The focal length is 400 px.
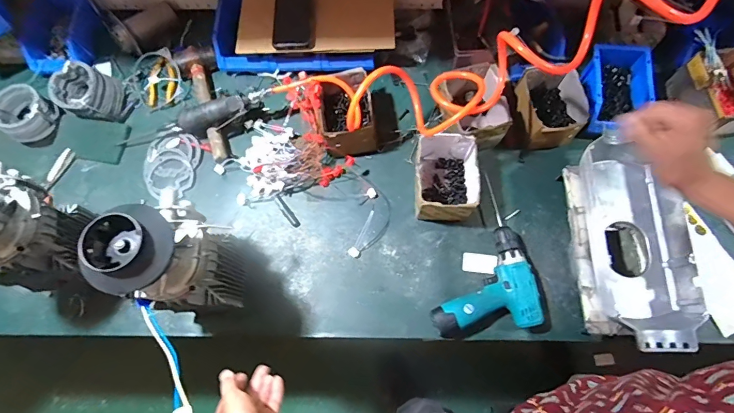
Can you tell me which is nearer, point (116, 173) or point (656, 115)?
point (656, 115)

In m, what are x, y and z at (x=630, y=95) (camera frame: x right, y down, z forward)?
(0.564, -0.236, 0.833)

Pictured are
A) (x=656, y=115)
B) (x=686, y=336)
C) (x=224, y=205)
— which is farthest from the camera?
(x=224, y=205)

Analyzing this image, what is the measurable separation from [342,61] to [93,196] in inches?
23.71

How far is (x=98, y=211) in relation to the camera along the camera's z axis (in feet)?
2.85

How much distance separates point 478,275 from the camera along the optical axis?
2.463ft

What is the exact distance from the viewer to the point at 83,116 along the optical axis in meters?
0.88

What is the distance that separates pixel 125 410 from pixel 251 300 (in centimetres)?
103.9

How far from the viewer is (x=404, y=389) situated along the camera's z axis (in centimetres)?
128.3

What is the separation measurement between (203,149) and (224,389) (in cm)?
50.5

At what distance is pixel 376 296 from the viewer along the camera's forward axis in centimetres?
76.3

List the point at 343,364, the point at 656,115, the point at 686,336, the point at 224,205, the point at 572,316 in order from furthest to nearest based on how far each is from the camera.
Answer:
the point at 343,364, the point at 224,205, the point at 572,316, the point at 686,336, the point at 656,115

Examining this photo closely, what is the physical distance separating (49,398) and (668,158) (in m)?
1.87

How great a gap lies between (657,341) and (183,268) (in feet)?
2.43

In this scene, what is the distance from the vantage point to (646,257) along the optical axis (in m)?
0.70

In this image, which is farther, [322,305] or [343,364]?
[343,364]

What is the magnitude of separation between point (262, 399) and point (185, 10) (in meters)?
0.88

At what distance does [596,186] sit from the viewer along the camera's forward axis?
742 mm

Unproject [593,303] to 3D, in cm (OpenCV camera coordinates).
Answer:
(39.5, 16.8, 67.2)

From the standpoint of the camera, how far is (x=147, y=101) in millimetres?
914

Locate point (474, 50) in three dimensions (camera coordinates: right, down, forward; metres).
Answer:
(0.230, -0.331, 0.848)

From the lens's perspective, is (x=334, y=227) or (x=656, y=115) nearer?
(x=656, y=115)

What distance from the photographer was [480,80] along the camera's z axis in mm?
688
